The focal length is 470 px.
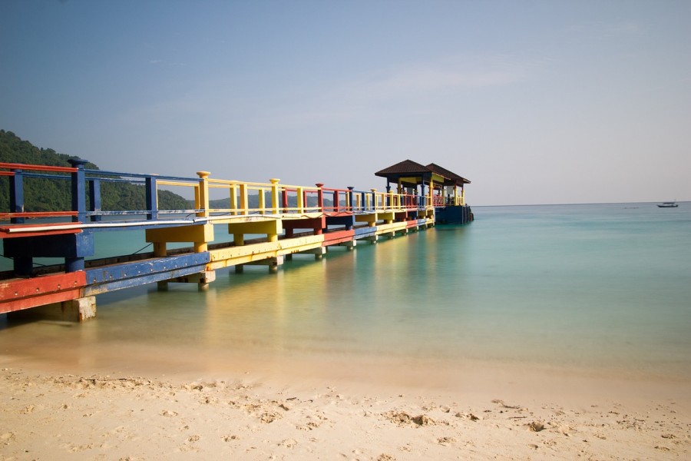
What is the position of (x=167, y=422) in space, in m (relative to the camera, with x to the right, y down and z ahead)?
(-1.15, 1.24, 3.04)

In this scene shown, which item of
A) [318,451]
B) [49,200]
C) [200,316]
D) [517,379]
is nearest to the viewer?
[318,451]

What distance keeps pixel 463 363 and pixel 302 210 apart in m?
9.53

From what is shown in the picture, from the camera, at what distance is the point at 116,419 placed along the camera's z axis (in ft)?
10.1

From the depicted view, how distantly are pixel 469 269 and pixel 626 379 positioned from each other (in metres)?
9.08

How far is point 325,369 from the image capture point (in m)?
4.59

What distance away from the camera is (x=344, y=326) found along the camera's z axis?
6.53 m

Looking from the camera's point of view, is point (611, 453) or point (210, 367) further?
point (210, 367)

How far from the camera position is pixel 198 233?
29.2 feet

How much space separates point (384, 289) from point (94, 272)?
5423 mm

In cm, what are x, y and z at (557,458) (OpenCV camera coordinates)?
(117, 126, 260)

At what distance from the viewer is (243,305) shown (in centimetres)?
798

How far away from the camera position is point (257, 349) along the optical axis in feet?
17.5

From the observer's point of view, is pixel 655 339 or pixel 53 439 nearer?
pixel 53 439

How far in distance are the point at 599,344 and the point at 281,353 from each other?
3729 millimetres

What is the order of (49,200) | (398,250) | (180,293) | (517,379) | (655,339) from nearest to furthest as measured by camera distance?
(517,379) < (655,339) < (180,293) < (398,250) < (49,200)

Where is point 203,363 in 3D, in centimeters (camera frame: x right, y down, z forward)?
(-143, 134, 475)

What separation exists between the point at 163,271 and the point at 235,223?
3119mm

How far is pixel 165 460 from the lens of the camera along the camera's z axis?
254cm

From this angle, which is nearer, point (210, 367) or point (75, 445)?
point (75, 445)

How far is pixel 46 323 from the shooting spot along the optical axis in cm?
625

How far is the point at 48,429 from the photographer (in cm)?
292

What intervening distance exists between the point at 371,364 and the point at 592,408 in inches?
77.9
